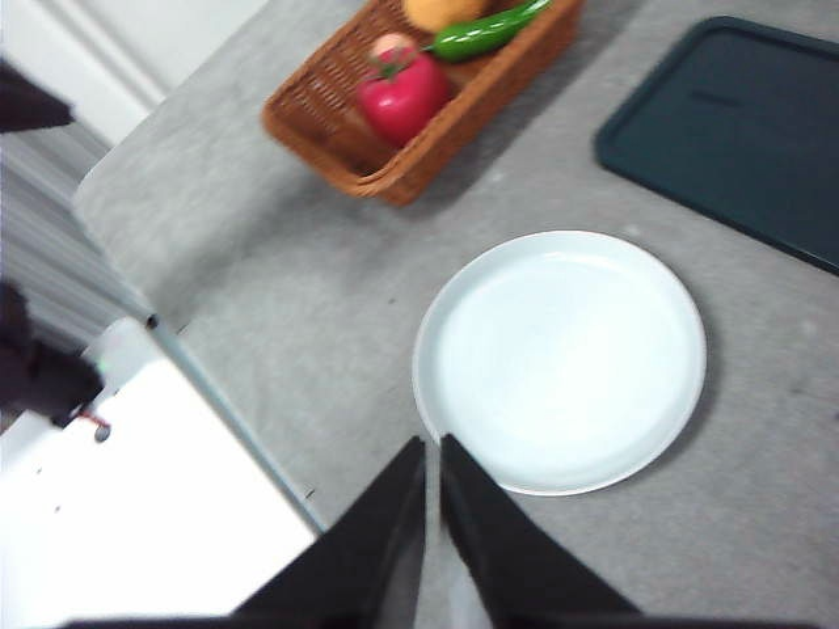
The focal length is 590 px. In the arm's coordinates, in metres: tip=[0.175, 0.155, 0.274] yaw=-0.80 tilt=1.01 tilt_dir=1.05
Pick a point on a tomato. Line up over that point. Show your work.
Tomato: at (409, 91)
Spot straight below the gripper: (611, 610)
Error right in the picture: about -0.087 m
Error up in the picture: about 0.360 m
Picture right, in the arm's axes = (cos(yaw), sin(yaw)) = (cos(-0.80), sin(-0.80)) = (0.697, -0.717)
Picture up, in the arm's axes = (-sin(yaw), cos(yaw)) = (0.717, 0.697)
Move = error right * picture right + error up * picture up = -0.087 * (0.697, -0.717) + 0.360 * (0.717, 0.697) = (0.197, 0.313) m
Target = tip + move = (0.175, 0.155) + (0.197, 0.313) = (0.372, 0.468) m
Distance to move = sqrt(0.197^2 + 0.313^2) = 0.370 m
Lined up before the move (within 0.02 m)? 0.370 >= 0.02, so no
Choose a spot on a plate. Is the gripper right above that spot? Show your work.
Plate: at (560, 347)
Spot straight below the gripper: (611, 610)
Error right in the picture: about -0.007 m
Error up in the picture: about 0.156 m
Picture right, in the arm's axes = (cos(yaw), sin(yaw)) = (cos(-0.80), sin(-0.80)) = (0.697, -0.717)
Picture up, in the arm's axes = (-sin(yaw), cos(yaw)) = (0.717, 0.697)
Move = error right * picture right + error up * picture up = -0.007 * (0.697, -0.717) + 0.156 * (0.717, 0.697) = (0.107, 0.114) m
Target = tip + move = (0.175, 0.155) + (0.107, 0.114) = (0.282, 0.269) m
Distance to move = sqrt(0.107^2 + 0.114^2) = 0.156 m
Lined up (within 0.02 m)? 0.156 >= 0.02, so no
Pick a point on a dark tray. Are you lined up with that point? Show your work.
Dark tray: at (729, 130)
Spot straight below the gripper: (611, 610)
Error right in the picture: about 0.131 m
Error up in the picture: about 0.302 m
Picture right, in the arm's axes = (cos(yaw), sin(yaw)) = (cos(-0.80), sin(-0.80)) = (0.697, -0.717)
Picture up, in the arm's axes = (-sin(yaw), cos(yaw)) = (0.717, 0.697)
Move = error right * picture right + error up * picture up = 0.131 * (0.697, -0.717) + 0.302 * (0.717, 0.697) = (0.308, 0.117) m
Target = tip + move = (0.175, 0.155) + (0.308, 0.117) = (0.483, 0.272) m
Distance to move = sqrt(0.308^2 + 0.117^2) = 0.329 m
Lined up (within 0.02 m)? 0.329 >= 0.02, so no
